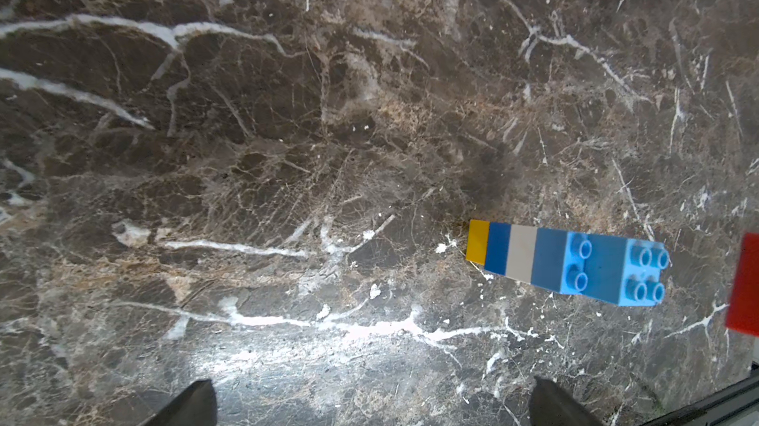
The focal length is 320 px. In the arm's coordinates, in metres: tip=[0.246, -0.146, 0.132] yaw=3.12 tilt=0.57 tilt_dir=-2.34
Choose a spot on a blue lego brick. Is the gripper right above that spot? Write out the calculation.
Blue lego brick: pixel (625, 264)
Going straight down, the gripper lands at: (297, 292)
Error right in the image ≈ 0.137 m
Error up in the image ≈ 0.027 m
Image right, in the arm's axes = (cos(yaw), sin(yaw)) = (cos(3.12), sin(3.12)) = (-1.000, 0.022)
Image up, in the arm's axes = (-sin(yaw), cos(yaw)) = (-0.022, -1.000)
Move = error right * image right + error up * image up = 0.137 * (-1.000, 0.022) + 0.027 * (-0.022, -1.000) = (-0.138, -0.024) m
Goal = tip + move = (0.246, -0.146) + (-0.138, -0.024) = (0.108, -0.170) m
Length of the move = sqrt((-0.138)^2 + (-0.024)^2) = 0.140 m
Lined up (within 0.02 m)? 0.140 >= 0.02, so no
